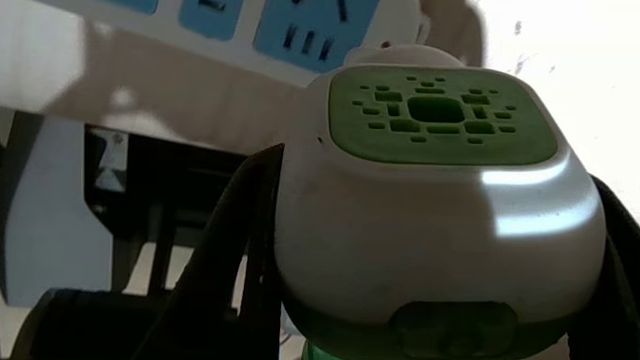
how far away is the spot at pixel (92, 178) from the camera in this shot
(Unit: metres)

0.837

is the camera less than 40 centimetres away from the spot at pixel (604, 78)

Yep

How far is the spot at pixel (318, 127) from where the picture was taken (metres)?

0.101

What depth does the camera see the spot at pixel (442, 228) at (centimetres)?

8.9

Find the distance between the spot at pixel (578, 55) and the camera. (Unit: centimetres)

25.7

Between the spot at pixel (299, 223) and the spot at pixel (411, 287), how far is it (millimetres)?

20

